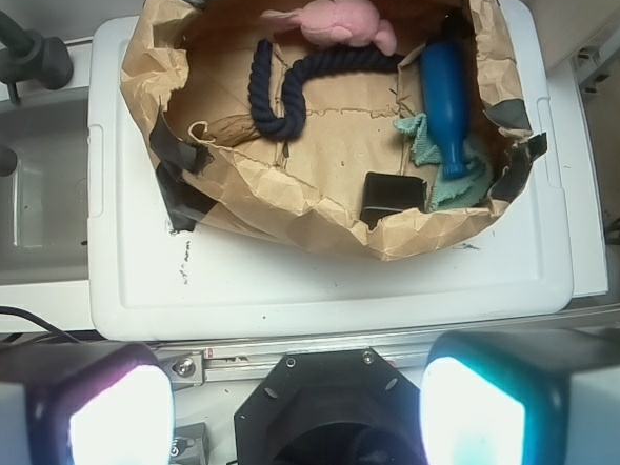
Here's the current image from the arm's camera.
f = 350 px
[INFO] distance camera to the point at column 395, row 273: 29.0 cm
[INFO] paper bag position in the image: column 281, row 184
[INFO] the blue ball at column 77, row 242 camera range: No blue ball visible
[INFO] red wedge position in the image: Red wedge not visible
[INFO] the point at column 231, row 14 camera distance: 28.4 cm
